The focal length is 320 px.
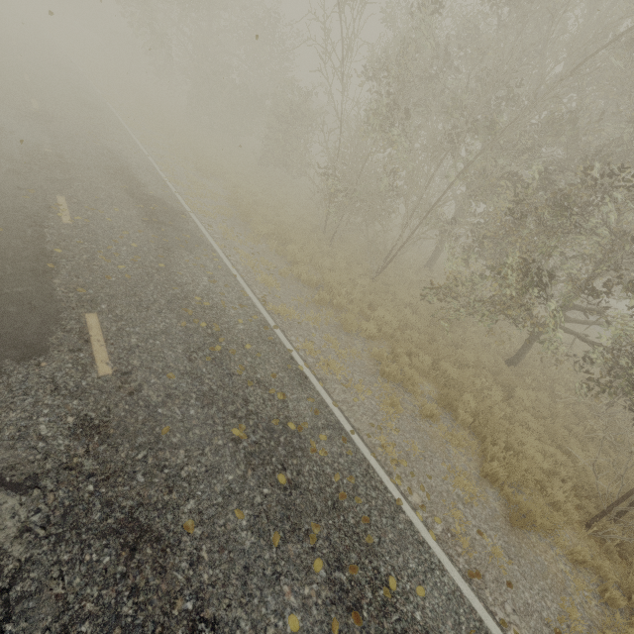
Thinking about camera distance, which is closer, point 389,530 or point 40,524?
point 40,524

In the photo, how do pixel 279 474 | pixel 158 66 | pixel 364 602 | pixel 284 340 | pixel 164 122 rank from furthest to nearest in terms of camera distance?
pixel 158 66 → pixel 164 122 → pixel 284 340 → pixel 279 474 → pixel 364 602

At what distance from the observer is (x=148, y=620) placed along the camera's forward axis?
306 cm

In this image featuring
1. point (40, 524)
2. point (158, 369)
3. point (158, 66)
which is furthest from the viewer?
point (158, 66)

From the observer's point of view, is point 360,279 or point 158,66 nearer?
point 360,279

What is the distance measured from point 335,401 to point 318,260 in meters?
6.74

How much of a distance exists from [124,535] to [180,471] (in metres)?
0.88

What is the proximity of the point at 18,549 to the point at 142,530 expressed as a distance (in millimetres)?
1071

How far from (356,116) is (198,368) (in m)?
11.5

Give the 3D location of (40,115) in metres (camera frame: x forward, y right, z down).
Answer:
(12.59, -10.99, -8.00)

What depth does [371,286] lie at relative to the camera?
1193 centimetres

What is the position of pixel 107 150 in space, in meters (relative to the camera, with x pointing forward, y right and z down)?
(12.58, -8.31, -6.62)

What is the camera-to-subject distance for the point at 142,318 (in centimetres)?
614

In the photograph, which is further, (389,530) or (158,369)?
(158,369)

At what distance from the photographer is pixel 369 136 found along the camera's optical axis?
12297 mm

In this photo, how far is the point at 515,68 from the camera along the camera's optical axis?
8359 mm

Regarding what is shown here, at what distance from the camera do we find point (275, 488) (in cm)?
457

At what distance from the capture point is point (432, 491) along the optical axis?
19.5 feet

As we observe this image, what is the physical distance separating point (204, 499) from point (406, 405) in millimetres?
5078

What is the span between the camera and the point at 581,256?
843 cm

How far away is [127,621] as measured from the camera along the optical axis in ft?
9.85

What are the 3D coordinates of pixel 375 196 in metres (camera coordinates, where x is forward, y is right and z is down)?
(12.62, 2.35, -4.79)

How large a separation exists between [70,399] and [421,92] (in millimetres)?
13735
